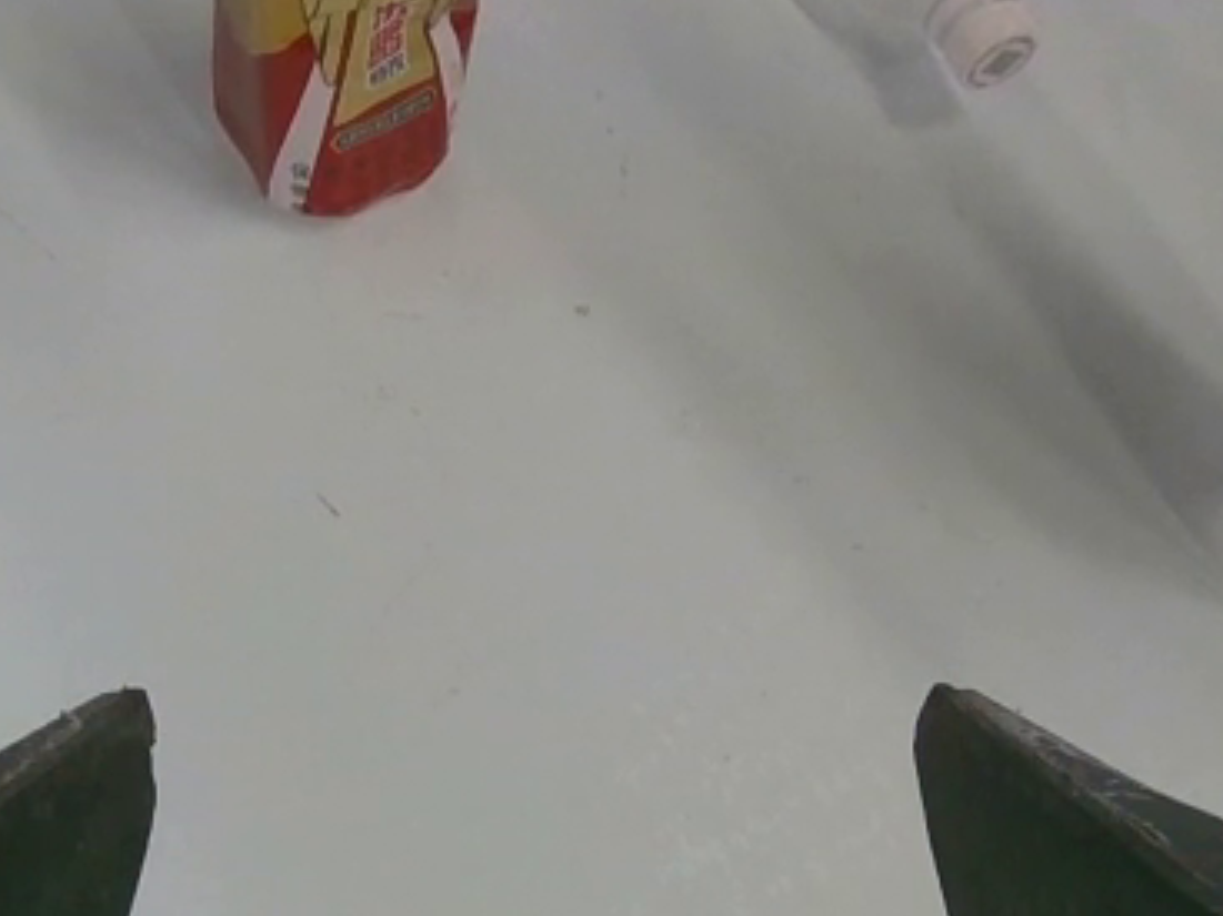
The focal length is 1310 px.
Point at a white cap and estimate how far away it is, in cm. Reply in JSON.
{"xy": [981, 24], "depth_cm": 42.9}
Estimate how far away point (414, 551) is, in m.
0.377
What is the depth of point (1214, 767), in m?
0.400
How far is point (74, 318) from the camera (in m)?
0.383
